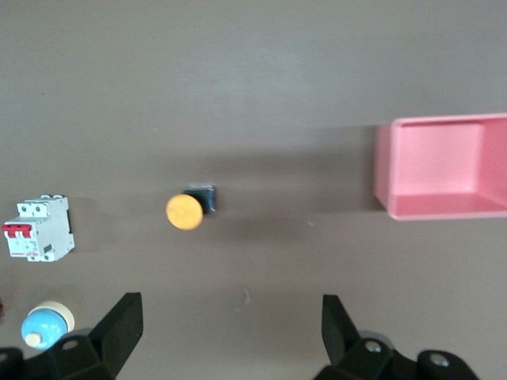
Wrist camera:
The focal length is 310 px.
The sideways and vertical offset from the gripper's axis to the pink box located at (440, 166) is 25.0 centimeters to the right and 6.5 centimeters up.
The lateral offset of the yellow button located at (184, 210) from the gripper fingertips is 6.4 centimeters to the left.
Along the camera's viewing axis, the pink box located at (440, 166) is 39.0 centimeters out.
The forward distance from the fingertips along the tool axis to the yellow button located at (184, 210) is 16.9 centimeters.
